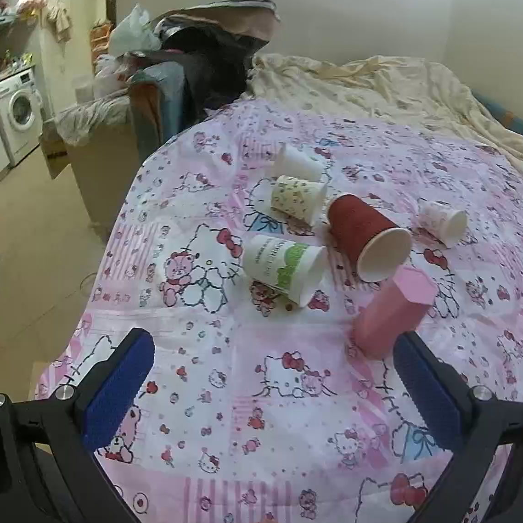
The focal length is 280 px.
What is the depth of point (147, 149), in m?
0.520
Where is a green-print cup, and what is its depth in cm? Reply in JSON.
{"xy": [287, 266], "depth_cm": 29.5}
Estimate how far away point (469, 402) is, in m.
0.058
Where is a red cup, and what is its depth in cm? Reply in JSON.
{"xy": [371, 241], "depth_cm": 31.9}
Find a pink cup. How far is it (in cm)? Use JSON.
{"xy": [404, 299], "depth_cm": 23.2}
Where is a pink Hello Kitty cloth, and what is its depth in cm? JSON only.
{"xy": [259, 413], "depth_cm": 22.2}
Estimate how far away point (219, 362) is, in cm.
25.2
